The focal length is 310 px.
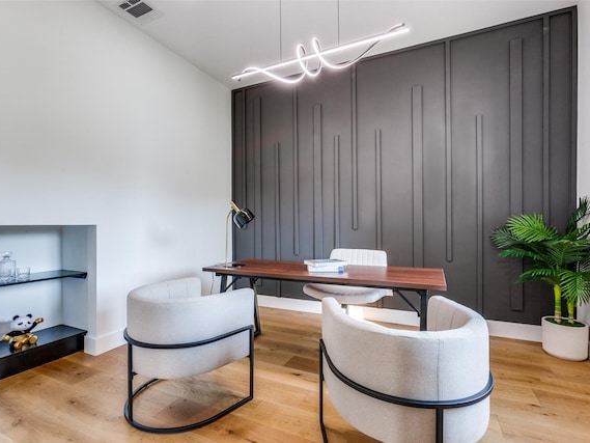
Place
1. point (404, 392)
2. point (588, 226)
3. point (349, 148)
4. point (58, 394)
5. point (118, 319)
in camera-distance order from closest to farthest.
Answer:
point (404, 392), point (58, 394), point (588, 226), point (118, 319), point (349, 148)

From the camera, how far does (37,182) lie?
2.18 metres

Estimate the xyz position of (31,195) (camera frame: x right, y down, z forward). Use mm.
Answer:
(-1840, -181, 2147)

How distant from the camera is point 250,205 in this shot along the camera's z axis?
406 centimetres

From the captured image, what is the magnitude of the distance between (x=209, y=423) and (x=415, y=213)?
2.55 m

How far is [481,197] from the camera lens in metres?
2.92

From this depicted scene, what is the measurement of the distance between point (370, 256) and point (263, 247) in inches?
63.4

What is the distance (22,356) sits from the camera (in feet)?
7.12

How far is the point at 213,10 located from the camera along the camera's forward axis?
2.67 m

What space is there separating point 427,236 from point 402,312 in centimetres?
83

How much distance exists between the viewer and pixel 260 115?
13.1 feet

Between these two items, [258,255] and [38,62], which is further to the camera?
[258,255]

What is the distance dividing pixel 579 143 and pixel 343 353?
2.81 metres

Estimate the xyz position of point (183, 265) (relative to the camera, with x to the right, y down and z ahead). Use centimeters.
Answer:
(-125, 48, 344)

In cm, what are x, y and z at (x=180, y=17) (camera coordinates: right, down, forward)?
(-102, -182, 275)

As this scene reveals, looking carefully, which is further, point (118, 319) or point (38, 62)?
point (118, 319)

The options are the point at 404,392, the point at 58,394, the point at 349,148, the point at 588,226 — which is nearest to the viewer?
the point at 404,392

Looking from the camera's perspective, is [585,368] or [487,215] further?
[487,215]

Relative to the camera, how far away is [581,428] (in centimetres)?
161

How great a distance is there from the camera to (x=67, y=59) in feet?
7.73

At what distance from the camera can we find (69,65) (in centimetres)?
237

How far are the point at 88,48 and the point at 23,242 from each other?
163cm

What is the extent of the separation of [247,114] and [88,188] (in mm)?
2221
